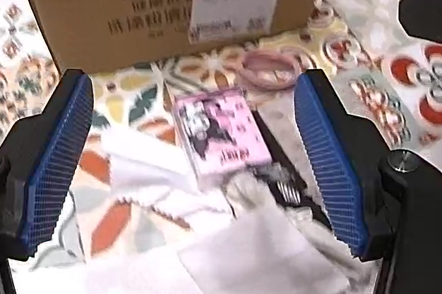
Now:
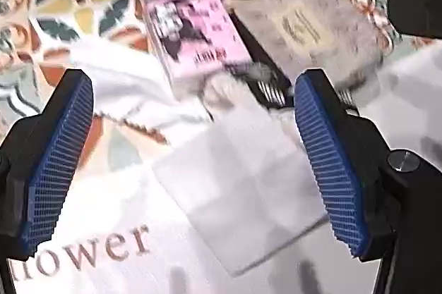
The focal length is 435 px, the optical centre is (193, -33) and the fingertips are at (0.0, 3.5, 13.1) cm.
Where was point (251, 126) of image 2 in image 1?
[268, 220]
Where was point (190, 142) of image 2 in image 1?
[211, 230]
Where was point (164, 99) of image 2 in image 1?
[189, 190]
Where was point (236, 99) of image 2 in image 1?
[257, 198]
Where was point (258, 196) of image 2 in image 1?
[271, 278]
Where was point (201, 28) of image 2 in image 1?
[227, 128]
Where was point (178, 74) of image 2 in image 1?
[204, 171]
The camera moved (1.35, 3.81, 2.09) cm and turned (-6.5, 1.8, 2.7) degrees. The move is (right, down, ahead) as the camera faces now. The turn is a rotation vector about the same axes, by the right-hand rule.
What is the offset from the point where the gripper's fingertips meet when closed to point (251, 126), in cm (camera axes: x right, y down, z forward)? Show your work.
Match in image 1: (268, 220)
Lens distortion: too large to triangulate
Depth by eye ~ 21.5 cm
Right of the camera ~ 3.0 cm
Down from the camera ~ 8.3 cm
From the fingertips = (right, down, depth) - fingertips = (3.0, 8.3, 21.5) - (0.0, 3.5, 13.1) = (3.0, 4.8, 8.4) cm
Between the fingers? no
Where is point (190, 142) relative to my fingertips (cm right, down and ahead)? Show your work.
Match in image 1: (211, 230)
Lens distortion: too large to triangulate
Depth by eye ~ 24.3 cm
Right of the camera ~ -0.2 cm
Down from the camera ~ 10.4 cm
From the fingertips = (right, down, depth) - fingertips = (-0.2, 10.4, 24.3) - (0.0, 3.5, 13.1) = (-0.2, 6.9, 11.2) cm
Between the fingers? no
